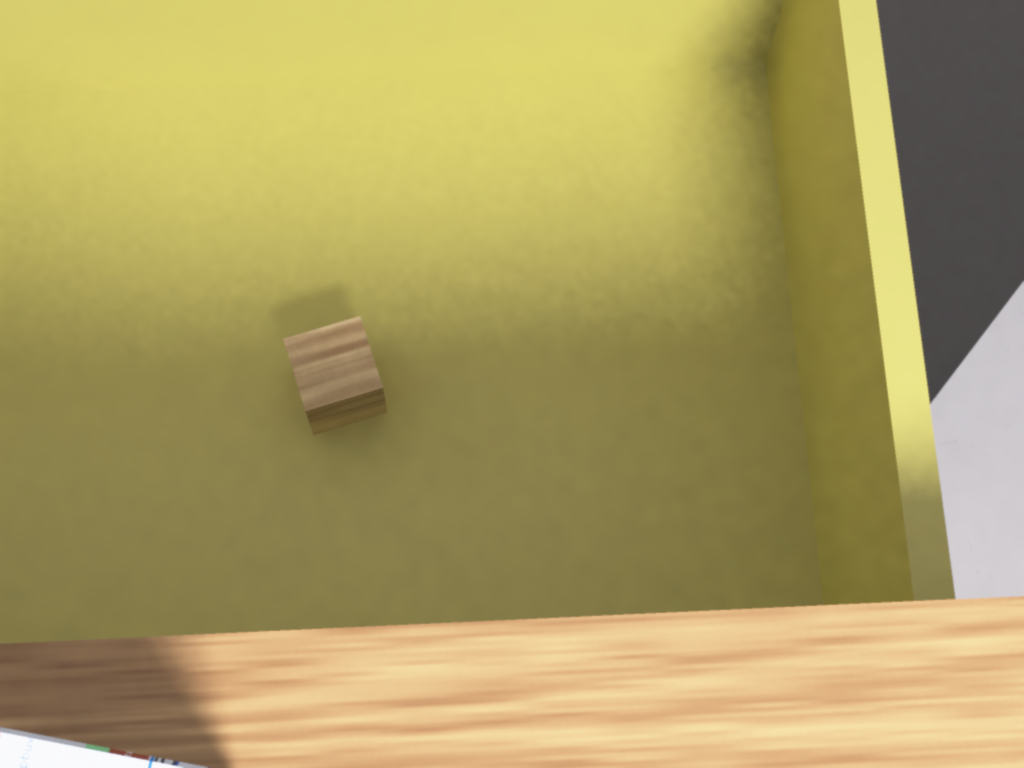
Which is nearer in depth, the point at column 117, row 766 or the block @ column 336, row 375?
point at column 117, row 766
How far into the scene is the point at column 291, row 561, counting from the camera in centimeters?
42.3
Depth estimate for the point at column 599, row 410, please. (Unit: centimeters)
43.6
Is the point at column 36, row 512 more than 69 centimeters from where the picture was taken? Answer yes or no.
No.
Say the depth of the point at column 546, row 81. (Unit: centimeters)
46.6
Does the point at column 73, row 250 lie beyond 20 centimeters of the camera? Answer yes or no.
Yes.
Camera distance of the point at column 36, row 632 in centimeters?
41.7
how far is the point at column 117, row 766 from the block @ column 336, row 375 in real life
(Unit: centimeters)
17.5
